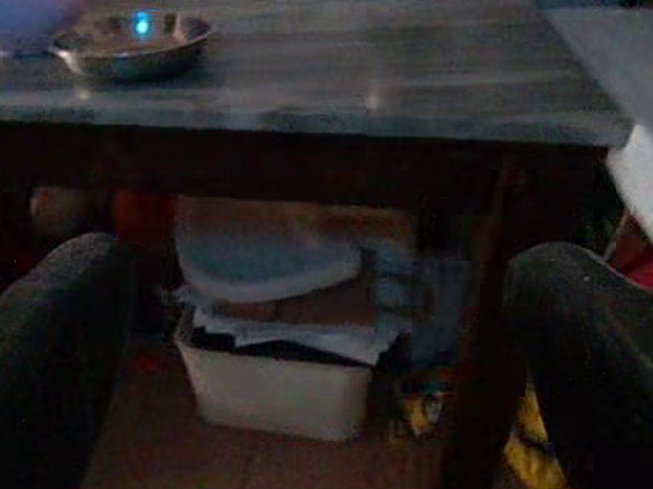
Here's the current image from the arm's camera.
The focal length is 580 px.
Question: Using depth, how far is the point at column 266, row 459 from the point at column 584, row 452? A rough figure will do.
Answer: 95 cm

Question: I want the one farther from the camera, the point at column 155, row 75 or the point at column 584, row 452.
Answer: I think the point at column 155, row 75.

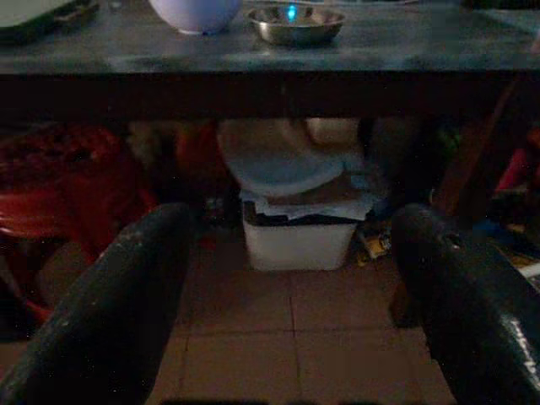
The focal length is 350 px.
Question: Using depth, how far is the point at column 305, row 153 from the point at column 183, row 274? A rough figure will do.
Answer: 87 cm

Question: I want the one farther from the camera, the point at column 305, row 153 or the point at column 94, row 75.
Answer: I think the point at column 305, row 153.

